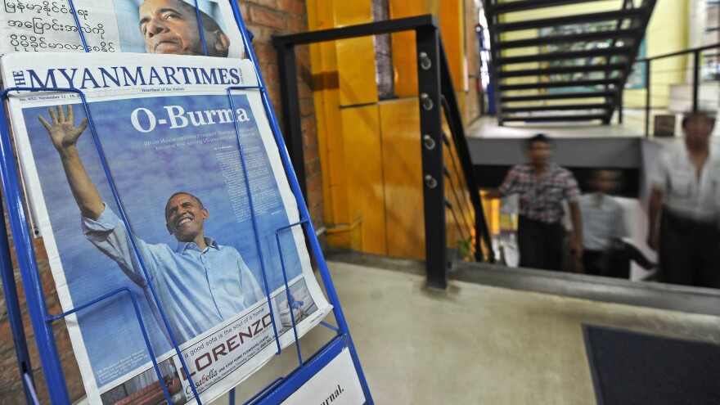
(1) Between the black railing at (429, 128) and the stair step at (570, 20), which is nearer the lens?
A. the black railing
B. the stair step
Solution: A
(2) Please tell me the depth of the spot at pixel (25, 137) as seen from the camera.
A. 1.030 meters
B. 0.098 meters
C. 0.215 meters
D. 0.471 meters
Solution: A
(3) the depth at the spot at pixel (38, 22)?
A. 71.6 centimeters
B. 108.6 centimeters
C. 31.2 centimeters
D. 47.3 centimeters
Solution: B
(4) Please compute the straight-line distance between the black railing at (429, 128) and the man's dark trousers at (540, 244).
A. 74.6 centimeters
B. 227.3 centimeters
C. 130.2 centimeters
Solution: C
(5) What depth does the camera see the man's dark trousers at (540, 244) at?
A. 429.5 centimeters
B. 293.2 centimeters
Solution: B
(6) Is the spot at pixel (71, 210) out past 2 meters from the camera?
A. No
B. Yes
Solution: A
